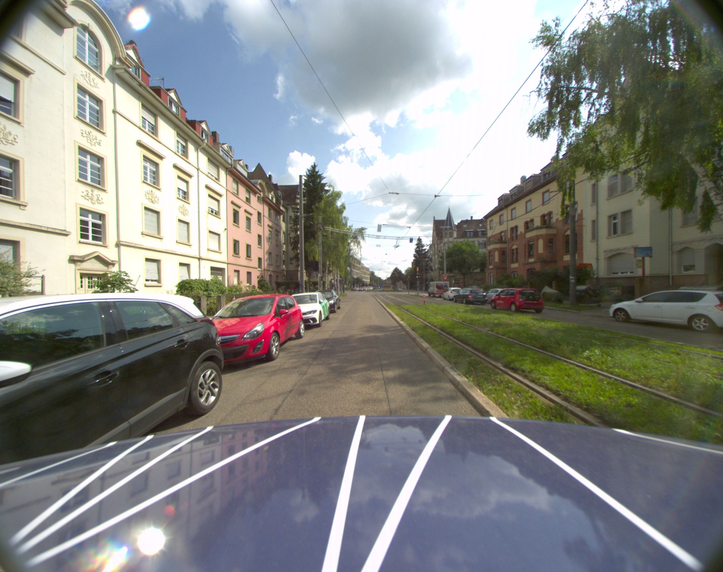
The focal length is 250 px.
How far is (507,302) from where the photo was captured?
51.5 ft

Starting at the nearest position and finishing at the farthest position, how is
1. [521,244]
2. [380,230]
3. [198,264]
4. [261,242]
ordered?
[380,230] → [198,264] → [261,242] → [521,244]

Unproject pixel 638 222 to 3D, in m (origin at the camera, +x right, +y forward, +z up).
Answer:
(21.78, 20.04, 5.21)

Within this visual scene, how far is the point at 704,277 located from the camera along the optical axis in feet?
57.1

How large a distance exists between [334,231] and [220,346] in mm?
25536

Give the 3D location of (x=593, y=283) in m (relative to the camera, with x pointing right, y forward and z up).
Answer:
(17.70, 19.50, 0.38)

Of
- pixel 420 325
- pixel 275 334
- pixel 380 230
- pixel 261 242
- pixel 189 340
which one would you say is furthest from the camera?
pixel 261 242

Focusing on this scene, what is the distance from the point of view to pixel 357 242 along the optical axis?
38.9 m

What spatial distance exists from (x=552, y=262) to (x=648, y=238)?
1144cm

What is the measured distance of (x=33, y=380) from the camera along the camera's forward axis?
230 cm

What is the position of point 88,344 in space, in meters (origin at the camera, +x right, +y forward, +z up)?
(-2.28, 2.11, -0.46)

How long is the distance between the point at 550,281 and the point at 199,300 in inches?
1252

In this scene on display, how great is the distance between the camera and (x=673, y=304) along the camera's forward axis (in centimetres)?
950

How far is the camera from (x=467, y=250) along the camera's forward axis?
5913 cm

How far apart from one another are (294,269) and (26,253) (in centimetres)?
3444

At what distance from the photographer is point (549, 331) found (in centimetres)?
890

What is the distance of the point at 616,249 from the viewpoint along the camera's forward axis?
21878 millimetres

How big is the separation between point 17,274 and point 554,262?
40.3m

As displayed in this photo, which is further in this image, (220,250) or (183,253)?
(220,250)

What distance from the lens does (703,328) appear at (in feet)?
28.1

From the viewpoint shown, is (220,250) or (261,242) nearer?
(220,250)

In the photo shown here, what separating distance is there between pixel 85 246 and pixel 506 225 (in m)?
48.3

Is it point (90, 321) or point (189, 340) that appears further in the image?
point (189, 340)
